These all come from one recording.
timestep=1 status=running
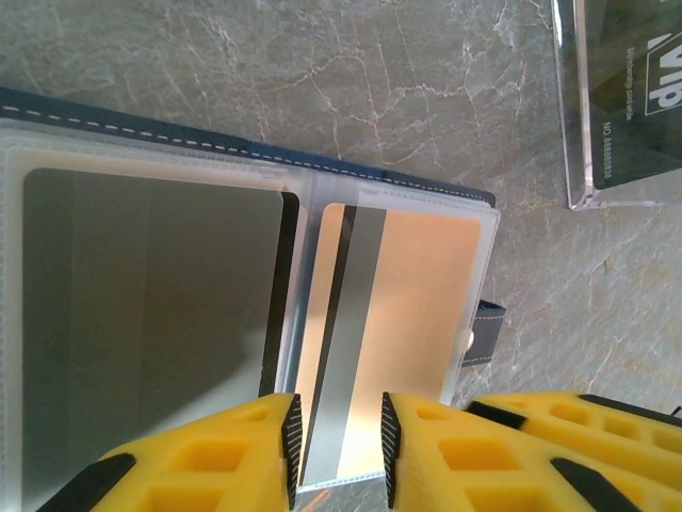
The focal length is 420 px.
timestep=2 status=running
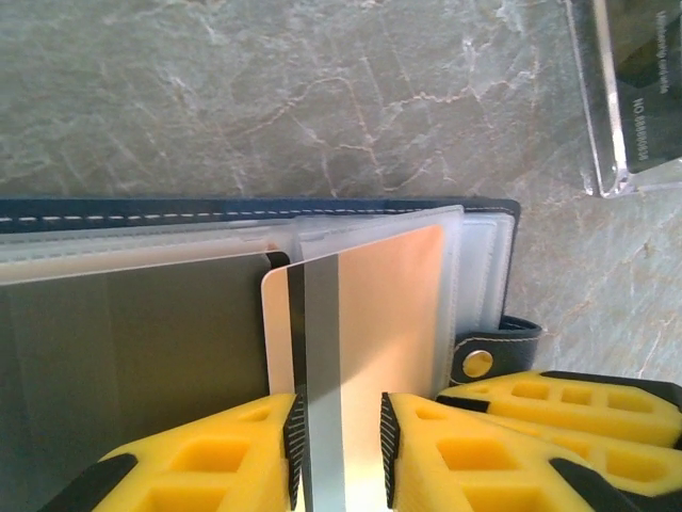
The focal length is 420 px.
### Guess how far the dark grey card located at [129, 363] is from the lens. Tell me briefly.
I'd say 0.071 metres.

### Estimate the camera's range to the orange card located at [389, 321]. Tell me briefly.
The orange card located at [389, 321] sits about 0.107 metres away.

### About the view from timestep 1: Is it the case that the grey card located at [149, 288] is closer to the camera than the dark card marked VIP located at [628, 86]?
yep

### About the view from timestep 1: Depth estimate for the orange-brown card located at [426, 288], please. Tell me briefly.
It's 0.125 metres away.

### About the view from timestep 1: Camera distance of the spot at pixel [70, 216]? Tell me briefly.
The depth is 0.072 metres.

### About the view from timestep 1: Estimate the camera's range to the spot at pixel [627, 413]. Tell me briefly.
Its depth is about 0.119 metres.

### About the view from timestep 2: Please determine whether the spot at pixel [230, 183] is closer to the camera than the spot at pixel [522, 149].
yep

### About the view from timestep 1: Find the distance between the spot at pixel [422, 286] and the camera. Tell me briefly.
The spot at pixel [422, 286] sits about 0.124 metres away.

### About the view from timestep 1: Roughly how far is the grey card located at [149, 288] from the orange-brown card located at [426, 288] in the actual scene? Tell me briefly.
roughly 0.076 metres

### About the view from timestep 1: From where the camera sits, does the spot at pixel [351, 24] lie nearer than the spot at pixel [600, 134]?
yep

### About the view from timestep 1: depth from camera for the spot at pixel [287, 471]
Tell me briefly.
Roughly 0.076 metres from the viewpoint.

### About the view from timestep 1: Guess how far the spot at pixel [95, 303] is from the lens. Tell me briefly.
Around 0.078 metres.

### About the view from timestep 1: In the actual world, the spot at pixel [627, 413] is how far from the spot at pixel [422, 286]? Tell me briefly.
Somewhere around 0.068 metres.

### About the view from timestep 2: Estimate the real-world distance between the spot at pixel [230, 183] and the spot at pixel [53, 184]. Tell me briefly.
Around 0.031 metres.

